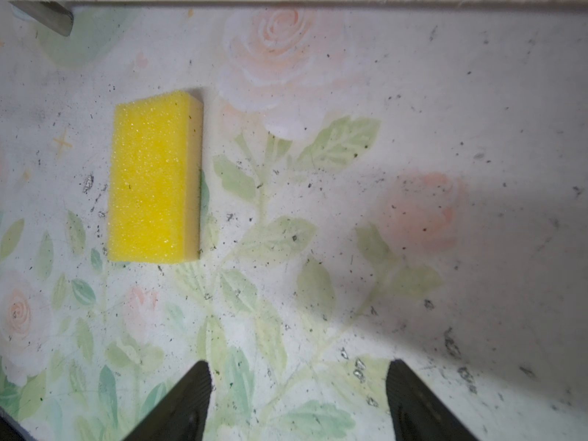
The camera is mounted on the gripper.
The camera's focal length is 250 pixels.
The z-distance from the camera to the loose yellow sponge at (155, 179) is 0.181 meters.
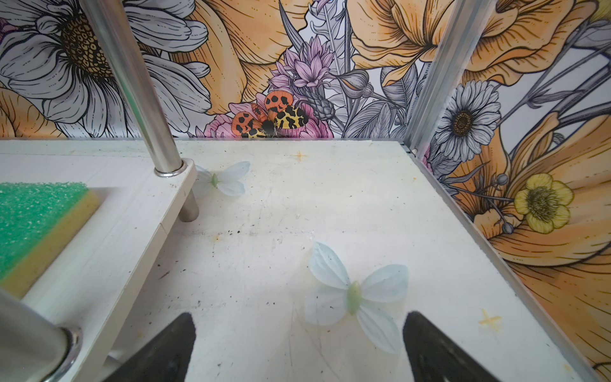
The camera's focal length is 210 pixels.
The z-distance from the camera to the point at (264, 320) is 0.190 meters.
